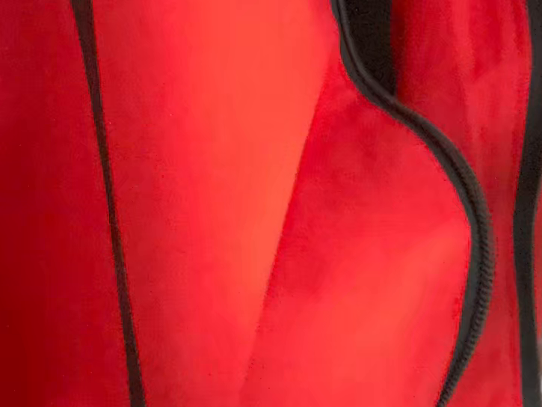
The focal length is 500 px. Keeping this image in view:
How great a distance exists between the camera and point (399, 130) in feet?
0.48

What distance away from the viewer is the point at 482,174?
0.588 feet

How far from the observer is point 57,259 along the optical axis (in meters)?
0.14

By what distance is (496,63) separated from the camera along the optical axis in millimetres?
178

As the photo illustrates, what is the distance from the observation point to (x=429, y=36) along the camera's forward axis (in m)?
0.18

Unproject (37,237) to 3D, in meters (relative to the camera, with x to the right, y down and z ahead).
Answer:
(-0.072, 0.010, 0.144)

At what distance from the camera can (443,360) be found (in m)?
0.14

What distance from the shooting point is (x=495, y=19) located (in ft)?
0.59

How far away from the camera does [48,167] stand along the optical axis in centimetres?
14.6

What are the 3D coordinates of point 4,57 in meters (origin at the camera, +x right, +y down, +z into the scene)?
(-0.083, -0.042, 0.145)

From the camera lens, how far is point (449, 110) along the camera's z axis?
17.9 centimetres
